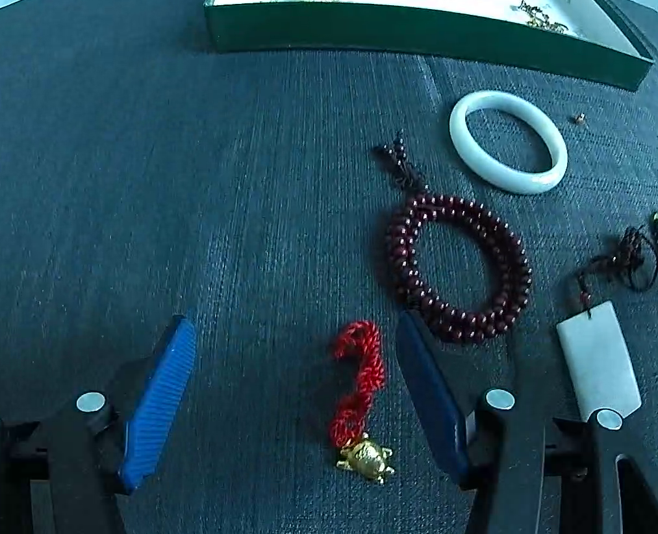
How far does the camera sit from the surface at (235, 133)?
190 mm.
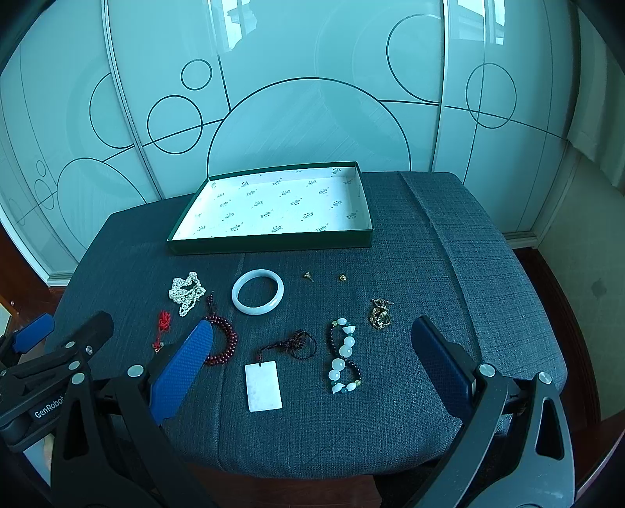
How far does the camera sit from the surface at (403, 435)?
172 mm.
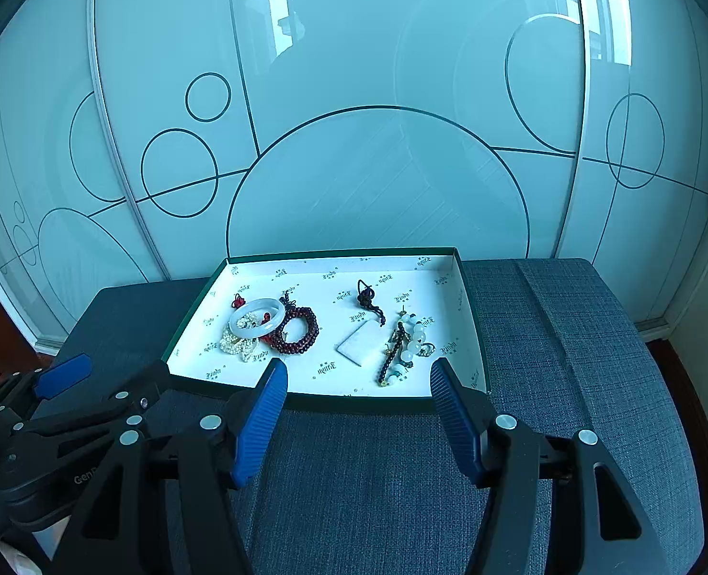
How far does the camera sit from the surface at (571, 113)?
277 mm.
